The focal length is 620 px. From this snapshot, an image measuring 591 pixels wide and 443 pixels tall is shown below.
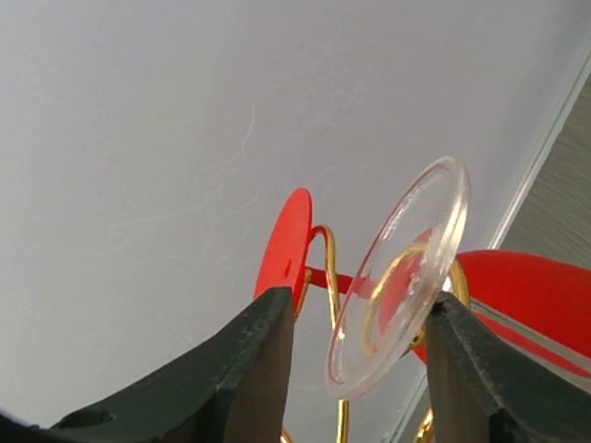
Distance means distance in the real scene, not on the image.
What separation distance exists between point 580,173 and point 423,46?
0.714 ft

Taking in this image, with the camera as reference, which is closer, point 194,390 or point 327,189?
point 194,390

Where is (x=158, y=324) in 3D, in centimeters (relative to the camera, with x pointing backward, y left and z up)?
(-74.9, 15.6, -12.0)

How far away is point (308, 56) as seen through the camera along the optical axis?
65.6 centimetres

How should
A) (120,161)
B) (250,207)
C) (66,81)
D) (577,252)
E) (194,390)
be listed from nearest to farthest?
(194,390)
(577,252)
(66,81)
(120,161)
(250,207)

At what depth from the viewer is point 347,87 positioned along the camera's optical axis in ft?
2.219

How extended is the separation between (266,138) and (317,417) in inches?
15.59

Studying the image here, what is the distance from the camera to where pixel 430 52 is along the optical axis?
2.220ft

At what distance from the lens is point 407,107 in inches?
27.47

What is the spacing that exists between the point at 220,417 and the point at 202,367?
0.017 meters

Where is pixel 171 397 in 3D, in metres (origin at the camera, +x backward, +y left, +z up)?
(-0.082, 0.015, -0.023)

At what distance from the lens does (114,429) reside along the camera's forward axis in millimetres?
66

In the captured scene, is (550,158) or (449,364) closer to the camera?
(449,364)

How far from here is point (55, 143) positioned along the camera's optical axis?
646 mm

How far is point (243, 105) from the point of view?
0.665 m

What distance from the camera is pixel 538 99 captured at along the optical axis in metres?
0.723

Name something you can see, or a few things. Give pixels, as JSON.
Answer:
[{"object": "clear wine glass", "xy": [399, 278]}]

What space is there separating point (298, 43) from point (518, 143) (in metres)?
0.300
